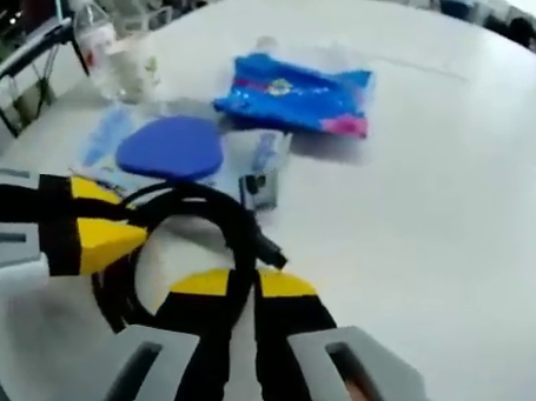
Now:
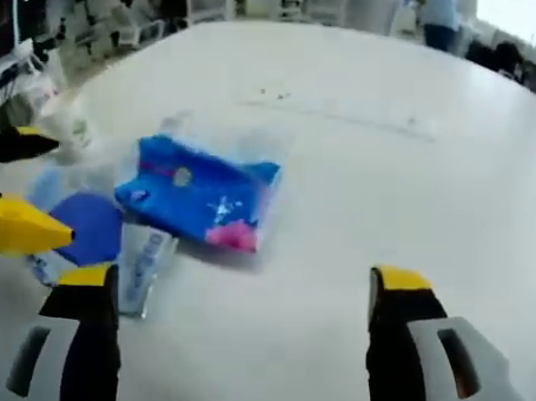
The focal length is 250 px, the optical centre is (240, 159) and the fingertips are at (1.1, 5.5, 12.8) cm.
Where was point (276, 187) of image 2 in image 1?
[372, 89]
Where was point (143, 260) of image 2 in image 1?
[260, 154]
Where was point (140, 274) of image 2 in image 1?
[261, 166]
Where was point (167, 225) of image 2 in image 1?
[280, 121]
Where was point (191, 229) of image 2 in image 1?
[306, 121]
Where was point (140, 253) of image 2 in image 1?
[254, 150]
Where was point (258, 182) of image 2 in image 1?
[354, 87]
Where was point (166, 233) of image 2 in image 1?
[277, 131]
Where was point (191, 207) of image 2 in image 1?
[299, 106]
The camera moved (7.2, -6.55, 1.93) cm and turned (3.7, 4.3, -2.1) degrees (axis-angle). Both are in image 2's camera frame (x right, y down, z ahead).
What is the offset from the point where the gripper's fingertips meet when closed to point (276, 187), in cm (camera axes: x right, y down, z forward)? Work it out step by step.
In image 1: (372, 89)
Lens distortion: too large to triangulate
Estimated depth ≈ 17.7 cm
Right of the camera = (x - centre x) * depth / focal length = (276 - 240) * 17.7 / 250 = 2.5 cm
Down from the camera = (y - centre y) * depth / focal length = (187 - 159) * 17.7 / 250 = 2.0 cm
From the fingertips = (right, down, depth) - fingertips = (2.5, 2.0, 17.7) - (1.1, 5.5, 12.8) = (1.4, -3.5, 4.9) cm
Between the fingers? no
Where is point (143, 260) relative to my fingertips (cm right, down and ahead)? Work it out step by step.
In image 1: (260, 154)
Lens distortion: too large to triangulate
Estimated depth ≈ 16.4 cm
Right of the camera ≈ -7.2 cm
Down from the camera ≈ 7.5 cm
From the fingertips = (right, down, depth) - fingertips = (-7.2, 7.5, 16.4) - (1.1, 5.5, 12.8) = (-8.3, 2.0, 3.6) cm
Between the fingers? no
